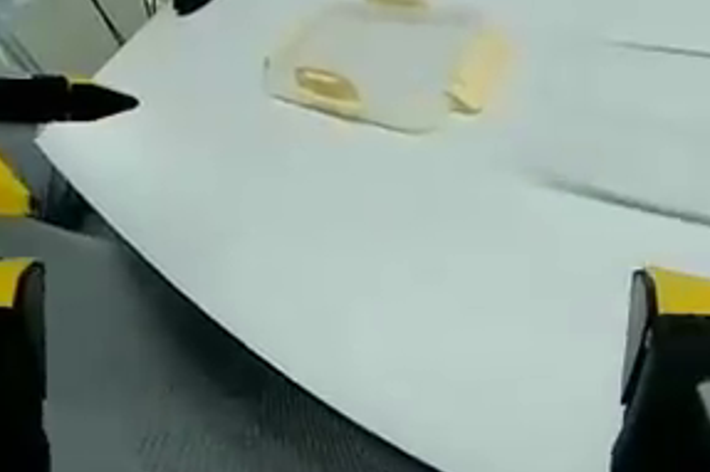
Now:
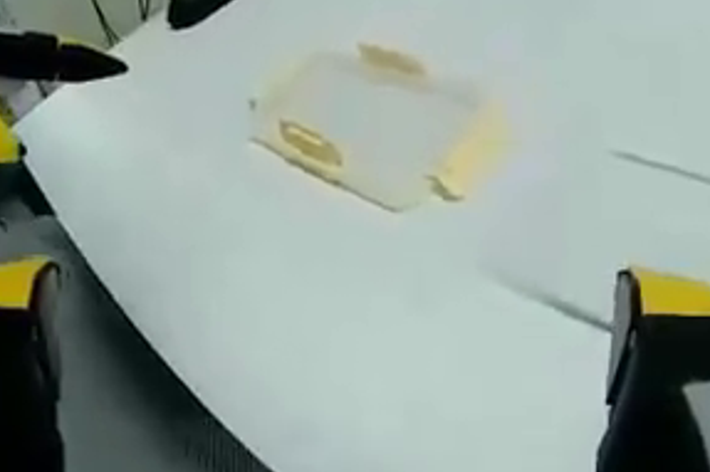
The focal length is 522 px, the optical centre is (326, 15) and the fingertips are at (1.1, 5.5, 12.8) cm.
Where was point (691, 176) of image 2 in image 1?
[701, 55]
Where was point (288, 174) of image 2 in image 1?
[307, 119]
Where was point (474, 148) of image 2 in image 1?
[484, 62]
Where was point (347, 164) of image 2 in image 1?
[364, 97]
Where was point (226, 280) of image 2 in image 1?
[261, 231]
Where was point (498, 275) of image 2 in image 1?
[526, 174]
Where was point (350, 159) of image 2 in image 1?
[366, 92]
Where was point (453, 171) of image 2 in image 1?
[468, 85]
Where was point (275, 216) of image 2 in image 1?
[301, 160]
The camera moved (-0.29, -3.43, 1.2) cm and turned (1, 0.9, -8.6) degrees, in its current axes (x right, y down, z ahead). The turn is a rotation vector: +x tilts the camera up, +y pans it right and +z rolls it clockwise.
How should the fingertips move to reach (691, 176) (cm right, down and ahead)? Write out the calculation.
In image 1: (701, 55)
Lens distortion: too large to triangulate
Depth by eye ≈ 24.1 cm
Right of the camera ≈ 21.4 cm
Down from the camera ≈ 9.5 cm
Offset = (right, down, depth) - fingertips = (21.4, 9.5, 24.1) - (1.1, 5.5, 12.8) = (20.3, 4.0, 11.3) cm
If I closed now, would that point be between the fingertips? no
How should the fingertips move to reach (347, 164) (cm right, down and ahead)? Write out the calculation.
In image 1: (364, 97)
Lens distortion: small
With the camera's turn undone = (364, 97) rotated by (-1, -0.9, 8.6) degrees = (343, 110)
Disparity in y = 110 - 164 = -54 px
Pixels from centre = 110 - 15 = 95 px
Depth = (focal length · move down - pixels from centre · move ahead) / disparity = (522 · (-3.43) - 95 · 1.2) / (-54) = (-1790.46 - 114) / (-54) = -1904.46 / (-54) = 35.3 cm
Right of the camera ≈ 1.5 cm
Down from the camera ≈ 10.4 cm
Offset = (right, down, depth) - fingertips = (1.5, 10.4, 35.3) - (1.1, 5.5, 12.8) = (0.4, 4.9, 22.5) cm
If I closed now, would that point be between the fingertips? no
